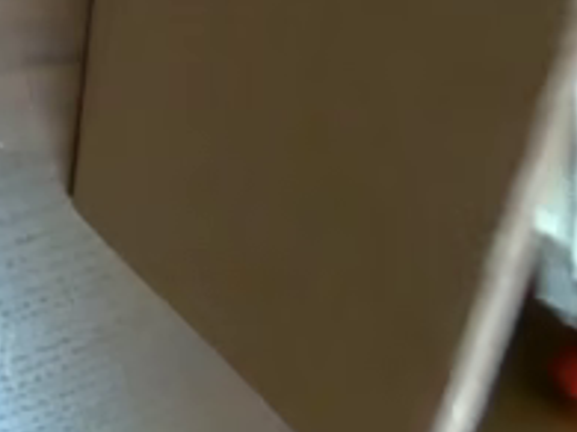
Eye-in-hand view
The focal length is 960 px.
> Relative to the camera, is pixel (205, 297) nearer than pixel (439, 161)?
Nope
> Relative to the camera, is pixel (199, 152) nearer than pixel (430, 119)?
Nope
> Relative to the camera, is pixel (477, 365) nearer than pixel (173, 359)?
Yep
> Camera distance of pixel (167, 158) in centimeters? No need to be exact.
Looks like 16 centimeters.
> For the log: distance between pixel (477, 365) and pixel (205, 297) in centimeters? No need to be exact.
About 5 centimeters.
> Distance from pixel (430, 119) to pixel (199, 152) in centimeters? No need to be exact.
Looks like 5 centimeters.
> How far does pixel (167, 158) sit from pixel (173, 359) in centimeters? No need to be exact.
My estimate is 9 centimeters.
